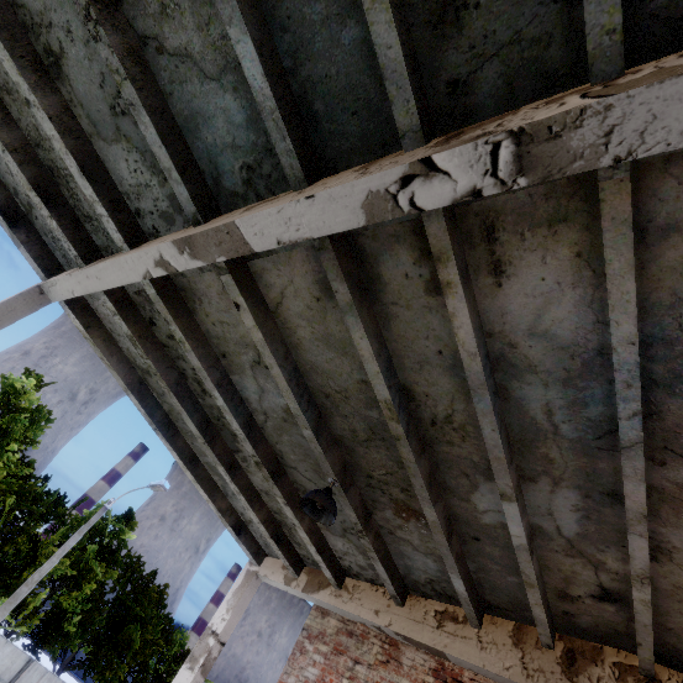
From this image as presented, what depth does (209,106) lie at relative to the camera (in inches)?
135

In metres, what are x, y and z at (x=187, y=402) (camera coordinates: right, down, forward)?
(-2.43, 0.94, 6.16)

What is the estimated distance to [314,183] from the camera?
3275 mm

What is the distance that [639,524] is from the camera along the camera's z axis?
13.0 feet

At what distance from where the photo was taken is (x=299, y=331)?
4.60 m

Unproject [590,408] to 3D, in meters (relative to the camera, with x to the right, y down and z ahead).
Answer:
(2.30, 0.61, 3.75)

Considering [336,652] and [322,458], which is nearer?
[322,458]

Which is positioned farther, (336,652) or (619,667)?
(336,652)

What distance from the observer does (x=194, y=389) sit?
20.3 ft

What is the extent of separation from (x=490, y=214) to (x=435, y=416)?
93.1 inches

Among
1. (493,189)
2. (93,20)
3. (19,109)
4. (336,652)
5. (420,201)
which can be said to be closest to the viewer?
(493,189)

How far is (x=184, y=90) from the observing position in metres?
3.42

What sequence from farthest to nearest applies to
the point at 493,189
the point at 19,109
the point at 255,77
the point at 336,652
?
the point at 336,652, the point at 19,109, the point at 255,77, the point at 493,189

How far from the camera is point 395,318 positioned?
3.98 m

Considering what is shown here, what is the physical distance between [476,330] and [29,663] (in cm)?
2239

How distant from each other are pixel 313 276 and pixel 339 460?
281 centimetres

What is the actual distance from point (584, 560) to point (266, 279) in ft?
16.6

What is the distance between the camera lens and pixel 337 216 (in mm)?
2713

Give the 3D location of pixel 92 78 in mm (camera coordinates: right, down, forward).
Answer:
(-2450, -2582, 3698)

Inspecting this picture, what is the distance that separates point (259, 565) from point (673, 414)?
814 cm

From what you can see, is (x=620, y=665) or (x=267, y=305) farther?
(x=620, y=665)

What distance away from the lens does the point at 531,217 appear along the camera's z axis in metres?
3.00

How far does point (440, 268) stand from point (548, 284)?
891mm
